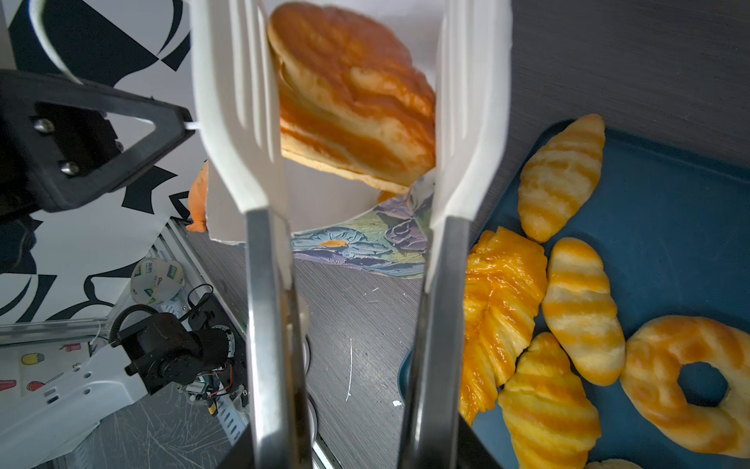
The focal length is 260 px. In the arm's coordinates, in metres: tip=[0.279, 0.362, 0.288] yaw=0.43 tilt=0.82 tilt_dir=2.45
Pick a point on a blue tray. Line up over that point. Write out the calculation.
Blue tray: pixel (662, 220)
Where the gripper would land: (354, 387)
Gap right in the picture: about 0.220 m
Gap up in the picture: about 0.105 m
Picture right, in the arm's axes = (cos(yaw), sin(yaw)) = (cos(0.43), sin(0.43)) = (0.909, 0.417)
Picture up, in the arm's axes = (-sin(yaw), cos(yaw)) = (-0.417, 0.909)
Move = gap right * picture right + gap up * picture up = 0.220 * (0.909, 0.417) + 0.105 * (-0.417, 0.909) = (0.156, 0.187) m
Target = tip + move = (0.279, 0.362) + (0.156, 0.187) = (0.435, 0.549) m
Distance to move = sqrt(0.156^2 + 0.187^2) = 0.244 m
Lined up to begin with (within 0.02 m)? 0.244 >= 0.02, so no
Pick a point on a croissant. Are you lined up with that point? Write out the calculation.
Croissant: pixel (561, 173)
Where the gripper would land: (354, 387)
Gap right in the picture: about 0.133 m
Gap up in the picture: about 0.150 m
Picture right, in the arm's axes = (cos(yaw), sin(yaw)) = (cos(0.43), sin(0.43)) = (0.909, 0.417)
Picture up, in the arm's axes = (-sin(yaw), cos(yaw)) = (-0.417, 0.909)
Move = gap right * picture right + gap up * picture up = 0.133 * (0.909, 0.417) + 0.150 * (-0.417, 0.909) = (0.058, 0.192) m
Target = tip + move = (0.279, 0.362) + (0.058, 0.192) = (0.337, 0.554) m
Distance to move = sqrt(0.058^2 + 0.192^2) = 0.201 m
Lined up (within 0.02 m)? 0.201 >= 0.02, so no
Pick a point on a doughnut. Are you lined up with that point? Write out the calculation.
Doughnut: pixel (668, 409)
Where the gripper would land: (354, 387)
Gap right in the picture: about 0.182 m
Gap up in the picture: about -0.054 m
Picture right, in the arm's axes = (cos(yaw), sin(yaw)) = (cos(0.43), sin(0.43)) = (0.909, 0.417)
Picture up, in the arm's axes = (-sin(yaw), cos(yaw)) = (-0.417, 0.909)
Move = gap right * picture right + gap up * picture up = 0.182 * (0.909, 0.417) + (-0.054) * (-0.417, 0.909) = (0.188, 0.027) m
Target = tip + move = (0.279, 0.362) + (0.188, 0.027) = (0.467, 0.389) m
Distance to move = sqrt(0.188^2 + 0.027^2) = 0.190 m
Lined up (within 0.02 m)? 0.190 >= 0.02, so no
